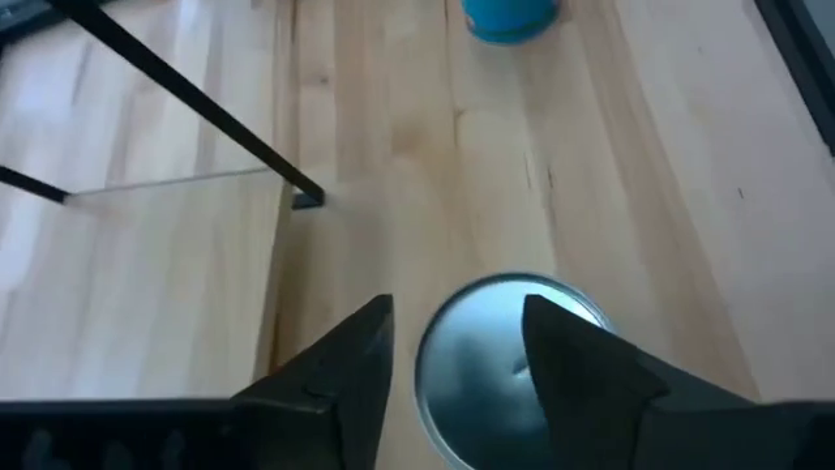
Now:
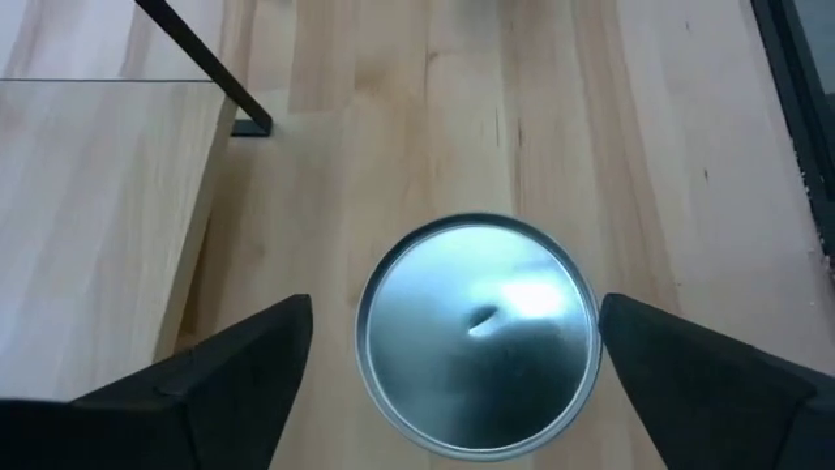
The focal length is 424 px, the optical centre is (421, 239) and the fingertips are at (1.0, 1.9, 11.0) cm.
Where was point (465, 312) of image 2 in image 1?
[505, 361]
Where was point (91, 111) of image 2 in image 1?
[178, 208]
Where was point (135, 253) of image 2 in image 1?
[224, 326]
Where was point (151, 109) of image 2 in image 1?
[224, 200]
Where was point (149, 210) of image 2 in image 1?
[231, 287]
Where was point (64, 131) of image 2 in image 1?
[158, 226]
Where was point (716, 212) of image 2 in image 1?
[759, 230]
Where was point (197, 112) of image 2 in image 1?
[262, 198]
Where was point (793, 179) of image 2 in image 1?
out of view
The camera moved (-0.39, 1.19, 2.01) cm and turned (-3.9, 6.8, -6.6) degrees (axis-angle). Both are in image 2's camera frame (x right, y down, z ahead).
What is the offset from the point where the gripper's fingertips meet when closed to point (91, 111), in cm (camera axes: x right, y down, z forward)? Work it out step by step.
In image 1: (178, 208)
Lens distortion: small
Corrected for the turn = (178, 208) rotated by (3.9, -6.8, 6.6) degrees = (111, 142)
Shift in y = 142 - 111 = 31 px
Pixels from centre = 142 - 239 = -97 px
Depth = (focal length * move down - pixels from centre * move ahead) / shift = (424 * 1.19 - (-97) * 2.01) / 31 = (504.56 - (-194.97)) / 31 = 699.53 / 31 = 22.6 cm
Right of the camera: about -17.8 cm
Down from the camera: about -6.9 cm
Offset = (right, down, depth) - fingertips = (-17.8, -6.9, 22.6) - (1.0, 1.9, 11.0) = (-18.8, -8.8, 11.6) cm
Between the fingers? no
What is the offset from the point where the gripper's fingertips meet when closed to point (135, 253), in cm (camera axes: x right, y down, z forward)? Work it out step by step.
In image 1: (224, 326)
Lens distortion: small
Corrected for the turn = (224, 326) rotated by (3.9, -6.8, 6.6) degrees = (154, 274)
Shift in y = 274 - 253 = 21 px
Pixels from centre = 274 - 239 = 35 px
Depth = (focal length * move down - pixels from centre * move ahead) / shift = (424 * 1.19 - 35 * 2.01) / 21 = (504.56 - 70.35) / 21 = 434.21 / 21 = 20.7 cm
Right of the camera = (x - centre x) * depth / focal length = (135 - 421) * 20.7 / 424 = -14.0 cm
Down from the camera = (y - centre y) * depth / focal length = (253 - 239) * 20.7 / 424 = 0.7 cm
Offset = (right, down, depth) - fingertips = (-14.0, 0.7, 20.7) - (1.0, 1.9, 11.0) = (-15.0, -1.2, 9.7) cm
Between the fingers? no
